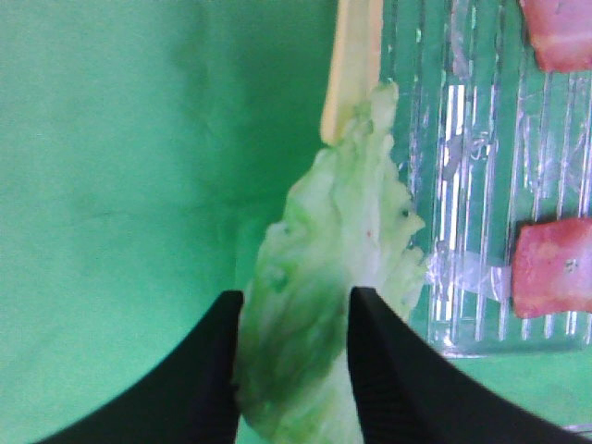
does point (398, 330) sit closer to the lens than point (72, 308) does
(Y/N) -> Y.
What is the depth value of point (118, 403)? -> 7 centimeters.
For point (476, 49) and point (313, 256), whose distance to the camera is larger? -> Point (476, 49).
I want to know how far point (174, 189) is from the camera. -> 18 centimeters.
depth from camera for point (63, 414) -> 19 centimeters.
